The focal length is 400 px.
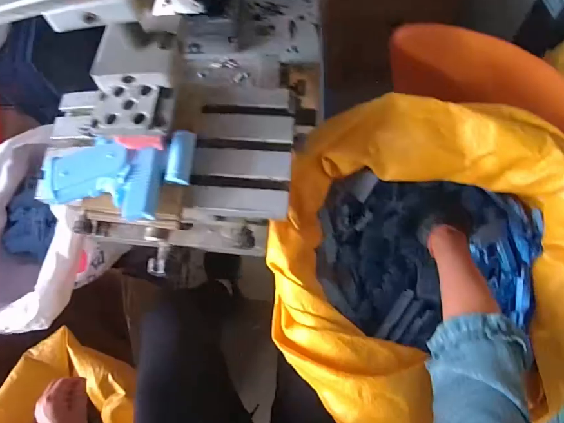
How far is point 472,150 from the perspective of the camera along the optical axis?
1.441 feet

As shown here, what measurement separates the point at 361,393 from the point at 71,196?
357 millimetres

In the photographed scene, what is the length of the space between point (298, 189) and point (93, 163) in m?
0.252

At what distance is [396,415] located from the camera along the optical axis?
1.306 feet

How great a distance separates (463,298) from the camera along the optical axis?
435 mm

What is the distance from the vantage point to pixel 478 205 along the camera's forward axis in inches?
24.78

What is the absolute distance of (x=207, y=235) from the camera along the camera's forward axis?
0.385 meters

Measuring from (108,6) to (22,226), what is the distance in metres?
0.803

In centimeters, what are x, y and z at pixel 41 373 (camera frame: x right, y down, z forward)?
(-44.3, 30.8, 60.4)

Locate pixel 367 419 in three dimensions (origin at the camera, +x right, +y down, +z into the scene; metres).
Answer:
(0.108, 0.233, 0.405)

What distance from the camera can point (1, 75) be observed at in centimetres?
92.8

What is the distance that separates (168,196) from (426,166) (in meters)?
0.326

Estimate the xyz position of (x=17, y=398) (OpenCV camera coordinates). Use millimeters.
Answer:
(-476, 351, 556)

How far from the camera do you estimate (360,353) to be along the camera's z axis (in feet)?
1.461

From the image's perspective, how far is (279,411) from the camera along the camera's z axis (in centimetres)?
55.1

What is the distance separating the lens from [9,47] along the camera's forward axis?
0.896 m
